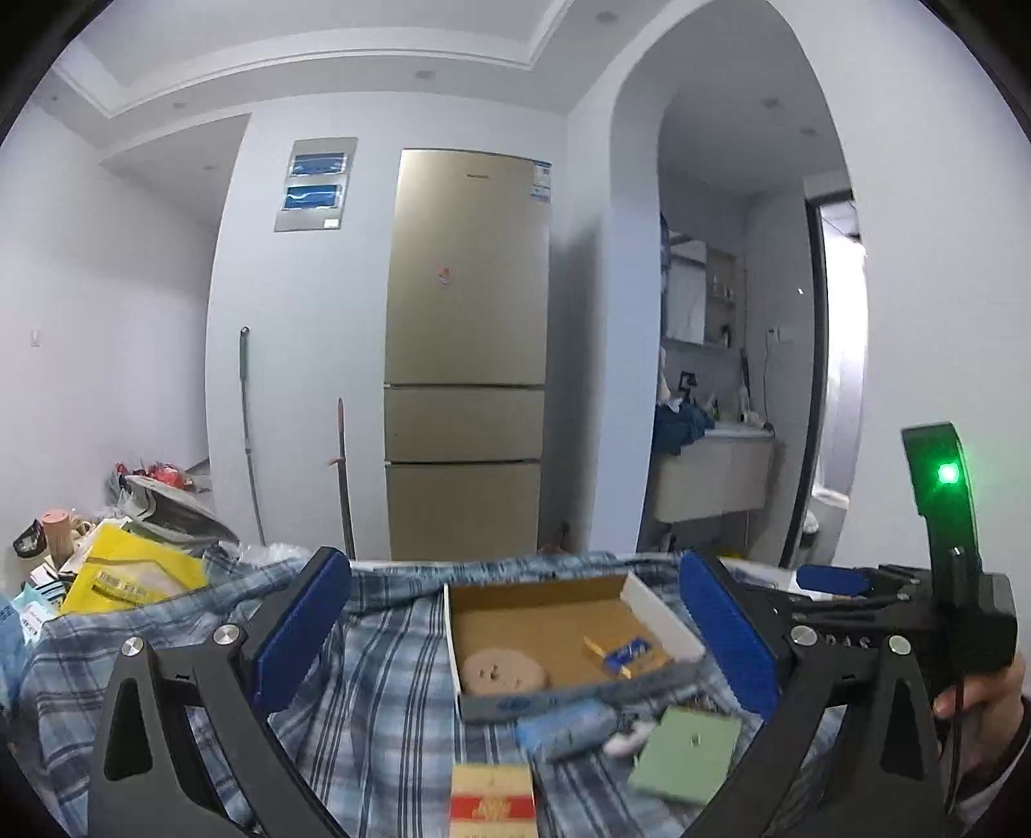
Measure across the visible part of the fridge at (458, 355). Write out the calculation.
True size: about 51.6 cm
Endpoints: (385, 354), (544, 358)
Size in the image = sqrt((544 - 385)^2 + (358 - 354)^2) = 159 px
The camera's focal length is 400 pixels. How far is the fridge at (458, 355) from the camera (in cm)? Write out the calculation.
Distance = focal length * true size / size in the image = 400 * 51.6 / 159 = 129.8 cm
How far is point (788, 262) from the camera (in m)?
1.710
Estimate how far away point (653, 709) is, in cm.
28.9
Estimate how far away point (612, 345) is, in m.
1.430
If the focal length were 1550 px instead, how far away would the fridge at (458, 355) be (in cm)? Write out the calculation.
Distance = focal length * true size / size in the image = 1550 * 51.6 / 159 = 503.0 cm
